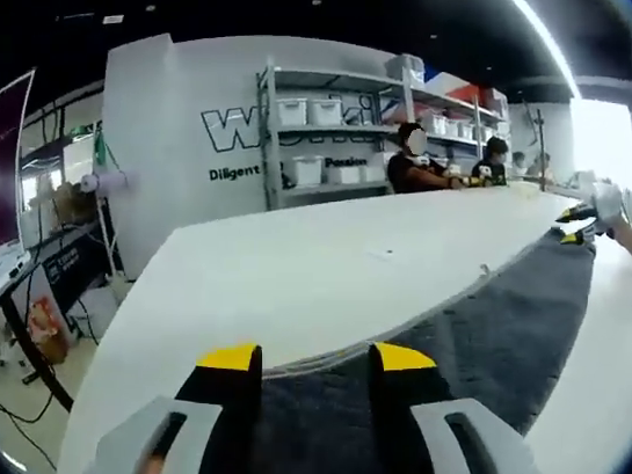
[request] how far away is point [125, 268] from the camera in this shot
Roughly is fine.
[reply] 2.0 metres
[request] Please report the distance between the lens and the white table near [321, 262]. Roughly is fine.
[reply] 0.4 metres
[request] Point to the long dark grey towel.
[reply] [484, 320]
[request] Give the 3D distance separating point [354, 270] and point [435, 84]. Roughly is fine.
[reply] 4.3 metres
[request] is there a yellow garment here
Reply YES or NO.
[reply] NO
